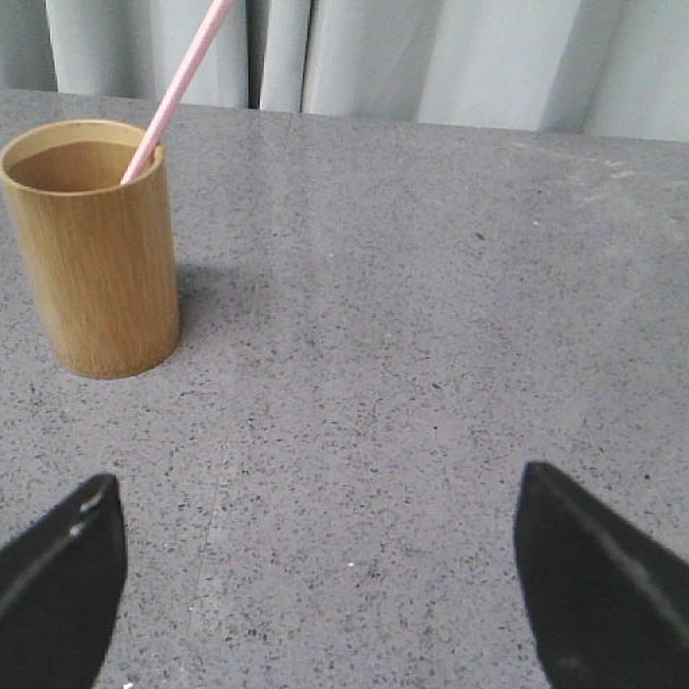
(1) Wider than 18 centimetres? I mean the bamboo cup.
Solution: No.
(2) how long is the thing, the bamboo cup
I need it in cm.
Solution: About 14.6 centimetres.
